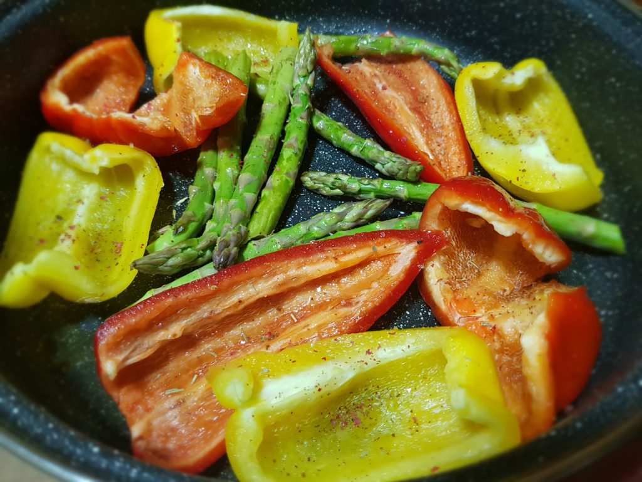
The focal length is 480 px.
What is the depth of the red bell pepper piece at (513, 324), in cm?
15.6
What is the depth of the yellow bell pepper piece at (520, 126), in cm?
20.8
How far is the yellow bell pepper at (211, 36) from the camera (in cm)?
23.0
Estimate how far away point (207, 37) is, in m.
0.213
